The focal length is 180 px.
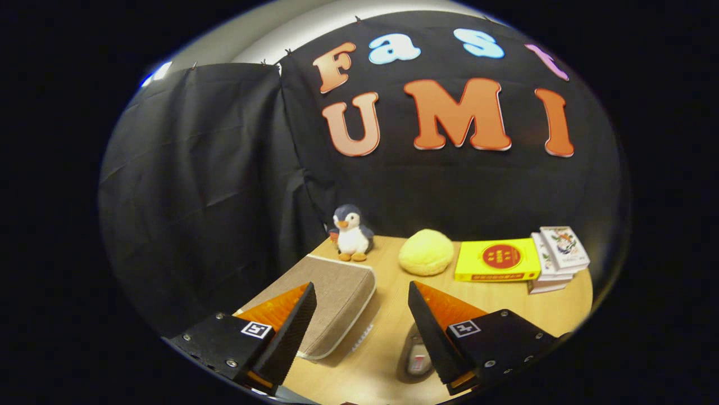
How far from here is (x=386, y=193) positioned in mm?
837

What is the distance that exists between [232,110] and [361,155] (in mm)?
833

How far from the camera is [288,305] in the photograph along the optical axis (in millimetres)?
103

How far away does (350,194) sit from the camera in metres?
0.965

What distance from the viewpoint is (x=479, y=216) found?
63.5 centimetres

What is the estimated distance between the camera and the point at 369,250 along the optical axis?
726mm

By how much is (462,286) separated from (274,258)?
95.1 centimetres

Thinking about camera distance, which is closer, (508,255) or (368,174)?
(508,255)

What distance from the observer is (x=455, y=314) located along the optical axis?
0.086 metres

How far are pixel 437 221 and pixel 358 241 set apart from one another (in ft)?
1.160

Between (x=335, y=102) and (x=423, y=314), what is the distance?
97.2 centimetres

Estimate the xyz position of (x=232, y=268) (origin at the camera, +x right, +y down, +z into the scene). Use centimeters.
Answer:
(-66.9, 33.8, 70.7)

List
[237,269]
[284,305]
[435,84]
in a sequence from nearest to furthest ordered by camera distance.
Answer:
[284,305], [435,84], [237,269]

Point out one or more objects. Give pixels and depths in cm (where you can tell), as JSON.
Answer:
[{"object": "table", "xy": [387, 337], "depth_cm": 33.4}, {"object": "closed beige storage box", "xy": [326, 297], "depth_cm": 30.6}, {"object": "shoe", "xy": [415, 359]}]

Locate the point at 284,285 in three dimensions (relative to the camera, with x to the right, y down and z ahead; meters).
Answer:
(-0.181, 0.193, 0.351)

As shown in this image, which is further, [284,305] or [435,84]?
[435,84]

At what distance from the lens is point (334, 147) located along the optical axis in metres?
0.892

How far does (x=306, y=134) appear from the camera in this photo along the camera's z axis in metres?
0.942
